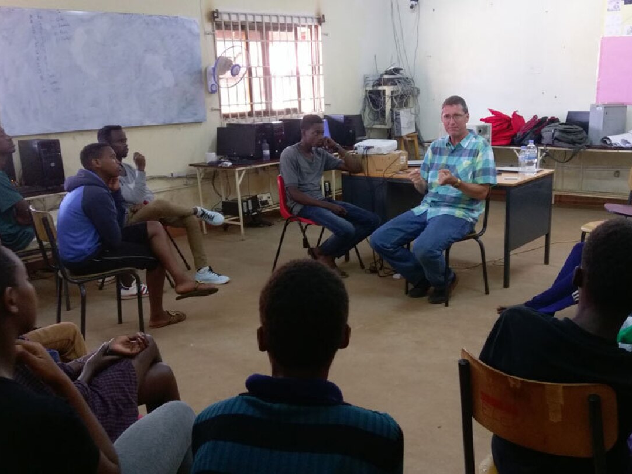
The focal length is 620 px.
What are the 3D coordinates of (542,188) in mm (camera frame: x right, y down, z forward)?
(1663, -359, 4455)

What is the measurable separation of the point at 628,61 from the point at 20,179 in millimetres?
5883

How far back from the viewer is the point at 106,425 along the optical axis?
5.53 feet

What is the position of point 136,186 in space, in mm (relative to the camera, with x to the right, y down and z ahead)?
(-1322, -370, 4682)

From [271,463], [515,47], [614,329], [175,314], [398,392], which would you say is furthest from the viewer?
[515,47]

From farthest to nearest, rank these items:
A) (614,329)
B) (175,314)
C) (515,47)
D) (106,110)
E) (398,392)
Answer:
(515,47) > (106,110) > (175,314) > (398,392) > (614,329)

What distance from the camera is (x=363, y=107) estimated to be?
7880 mm

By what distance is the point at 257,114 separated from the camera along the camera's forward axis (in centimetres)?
686

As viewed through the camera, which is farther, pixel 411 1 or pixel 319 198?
pixel 411 1

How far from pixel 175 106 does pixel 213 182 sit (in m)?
0.85

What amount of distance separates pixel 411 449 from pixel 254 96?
512cm

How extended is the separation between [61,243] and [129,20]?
2.87m

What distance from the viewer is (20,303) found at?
122 centimetres

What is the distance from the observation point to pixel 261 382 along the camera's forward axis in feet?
3.34

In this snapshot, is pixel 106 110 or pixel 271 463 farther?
pixel 106 110

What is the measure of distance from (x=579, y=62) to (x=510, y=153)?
4.02 feet

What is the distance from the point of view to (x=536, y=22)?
22.5 feet

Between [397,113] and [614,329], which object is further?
[397,113]

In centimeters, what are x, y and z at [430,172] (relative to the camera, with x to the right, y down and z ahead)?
(77, -43, 412)

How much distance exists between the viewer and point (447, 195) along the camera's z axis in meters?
3.99

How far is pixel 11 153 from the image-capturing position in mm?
4401

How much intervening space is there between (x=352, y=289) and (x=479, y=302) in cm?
89

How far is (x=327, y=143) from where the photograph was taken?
4.76 m
